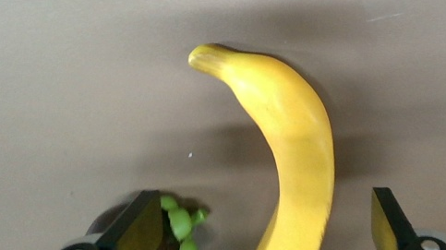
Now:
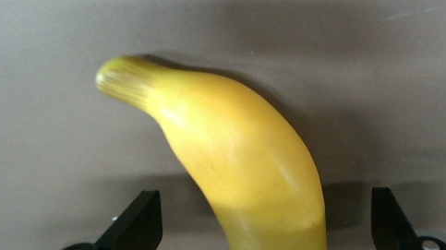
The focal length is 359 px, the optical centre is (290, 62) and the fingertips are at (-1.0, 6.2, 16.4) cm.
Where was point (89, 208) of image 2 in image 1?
[172, 149]
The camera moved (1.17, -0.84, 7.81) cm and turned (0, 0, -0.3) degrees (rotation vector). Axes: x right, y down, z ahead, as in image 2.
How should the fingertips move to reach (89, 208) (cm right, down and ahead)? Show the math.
Same point in image 1: (172, 149)
Lens distortion: small
Corrected for the turn = (172, 149) rotated by (0, 0, 0.3) degrees = (172, 148)
Parallax in x = 172 - 89 = 83 px
Pixels from centre = 172 - 290 = -118 px
Depth = (focal length * move right - pixels from centre * move ahead) / parallax = (359 * 1.17 - (-118) * 7.81) / 83 = (420.03 - (-921.58)) / 83 = 1341.61 / 83 = 16.2 cm
Right of the camera ~ -9.3 cm
Down from the camera ~ 6.7 cm
Offset = (right, down, depth) - fingertips = (-9.3, 6.7, 16.2) - (-1.0, 6.2, 16.4) = (-8.3, 0.5, -0.2) cm
Is that point where the fingertips would close? no
